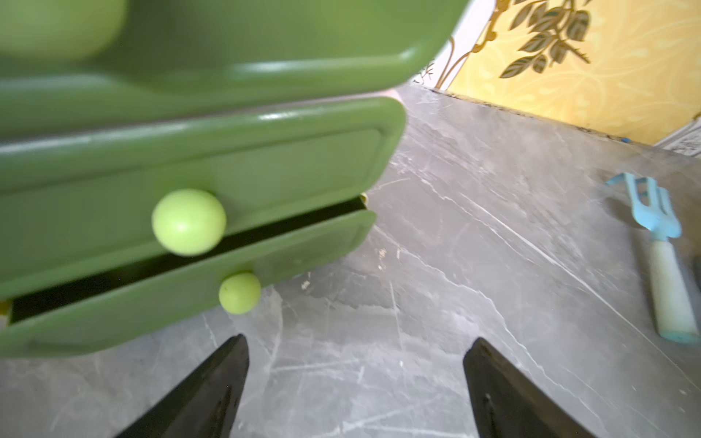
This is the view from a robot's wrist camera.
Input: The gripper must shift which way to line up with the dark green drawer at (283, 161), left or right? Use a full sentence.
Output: To bring the tool in line with the dark green drawer at (283, 161), nudge it left.
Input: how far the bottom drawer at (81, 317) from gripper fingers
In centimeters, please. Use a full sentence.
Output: The separation between the fingertips and the bottom drawer at (81, 317) measures 13 centimeters.
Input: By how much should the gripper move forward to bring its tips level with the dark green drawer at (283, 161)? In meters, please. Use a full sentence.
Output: To be level with the dark green drawer at (283, 161), the gripper must still advance 0.04 meters.
